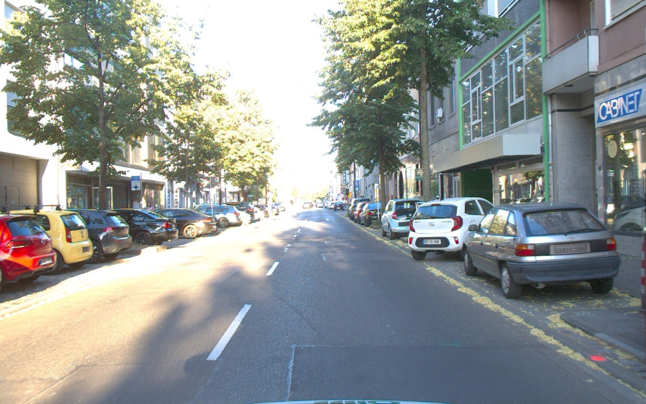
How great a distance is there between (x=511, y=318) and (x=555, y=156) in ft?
33.8

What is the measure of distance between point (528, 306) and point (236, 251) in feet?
38.5

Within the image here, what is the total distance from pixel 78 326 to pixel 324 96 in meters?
24.8

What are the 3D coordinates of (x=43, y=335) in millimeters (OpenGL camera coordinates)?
(-3653, -1672, -6958)

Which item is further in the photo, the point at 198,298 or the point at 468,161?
the point at 468,161

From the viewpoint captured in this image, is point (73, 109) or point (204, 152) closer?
point (73, 109)

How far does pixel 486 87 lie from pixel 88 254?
19724 mm

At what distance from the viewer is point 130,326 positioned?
279 inches

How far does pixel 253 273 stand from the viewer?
11.9 metres

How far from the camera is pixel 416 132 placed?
38.3m

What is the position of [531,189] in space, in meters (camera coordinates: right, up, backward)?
(8.80, 0.40, -23.54)

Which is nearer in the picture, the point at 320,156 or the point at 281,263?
the point at 281,263

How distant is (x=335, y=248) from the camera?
59.1 feet

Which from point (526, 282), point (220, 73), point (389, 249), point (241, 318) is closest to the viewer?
point (241, 318)

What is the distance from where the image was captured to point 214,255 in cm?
1689

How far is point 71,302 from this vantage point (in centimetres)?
926

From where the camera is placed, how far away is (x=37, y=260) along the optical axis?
10.4 m

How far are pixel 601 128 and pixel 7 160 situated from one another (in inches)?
855

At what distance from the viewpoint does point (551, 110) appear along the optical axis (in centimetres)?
1620

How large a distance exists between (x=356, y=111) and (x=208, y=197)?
34933 mm

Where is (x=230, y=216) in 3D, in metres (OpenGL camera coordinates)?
(-6.66, -1.14, -37.18)

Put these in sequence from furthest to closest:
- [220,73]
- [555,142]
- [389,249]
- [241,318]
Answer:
[220,73] > [389,249] > [555,142] > [241,318]

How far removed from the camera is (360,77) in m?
18.3
